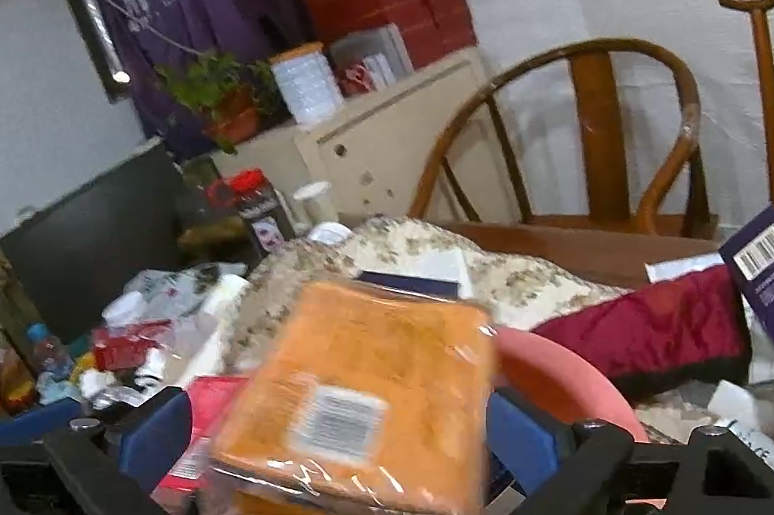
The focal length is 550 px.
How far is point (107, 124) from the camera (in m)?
1.548
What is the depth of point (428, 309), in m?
0.146
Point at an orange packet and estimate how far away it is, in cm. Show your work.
Location: (363, 412)
Opposite edges: (234, 405), (484, 429)
Apparent size = √((484 − 234)² + (429 − 405)²) = 251 px
True size ≈ 5.5 cm
Depth = focal length × true size / apparent size = 550 × 5.5 / 251 = 12.1 cm
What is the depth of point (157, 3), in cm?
146.7
